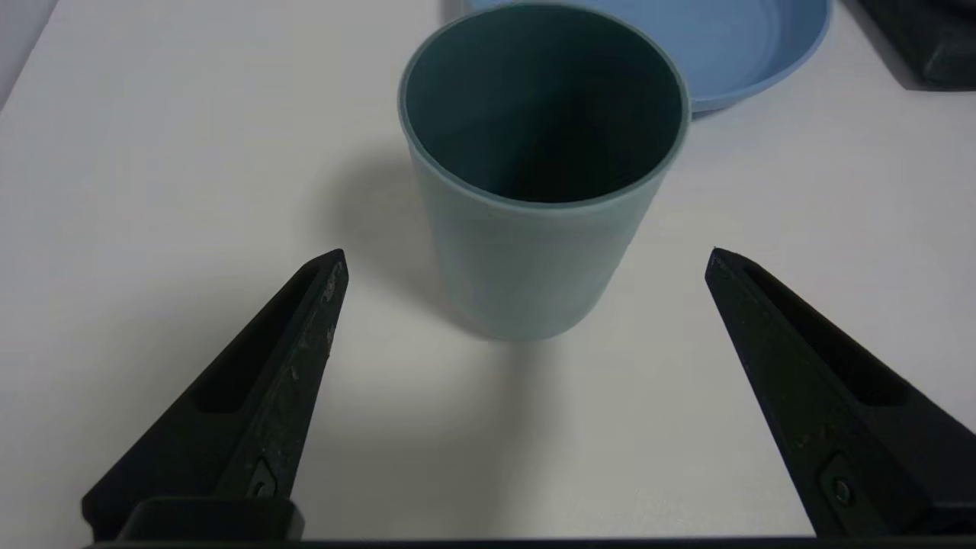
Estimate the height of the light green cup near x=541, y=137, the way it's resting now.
Its top is 4.1 in up.
